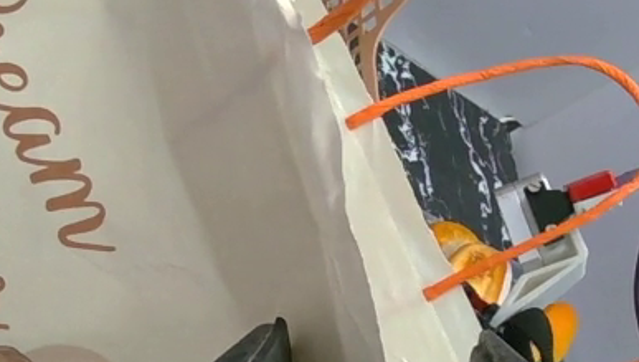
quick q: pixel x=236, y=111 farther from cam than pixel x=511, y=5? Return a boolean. False
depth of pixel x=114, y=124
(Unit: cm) 18.6 centimeters.
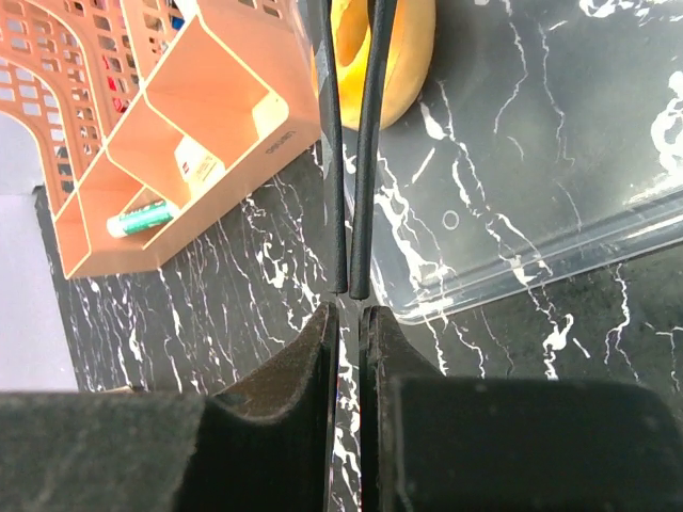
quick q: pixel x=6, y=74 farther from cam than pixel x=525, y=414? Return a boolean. True
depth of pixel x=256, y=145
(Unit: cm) 32.1 centimeters.
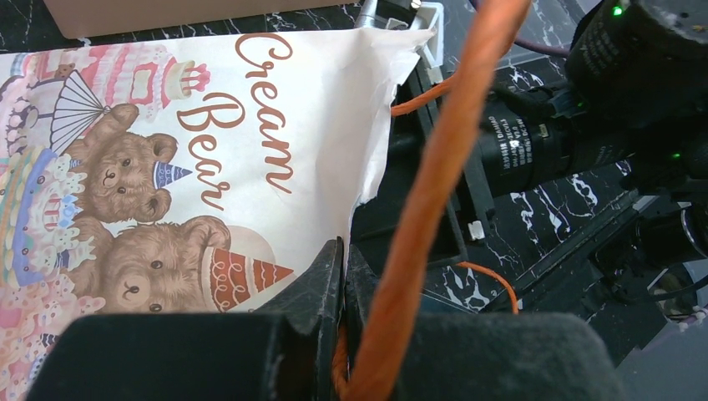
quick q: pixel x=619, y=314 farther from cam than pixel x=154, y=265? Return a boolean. True
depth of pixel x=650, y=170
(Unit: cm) 20.5 centimeters.
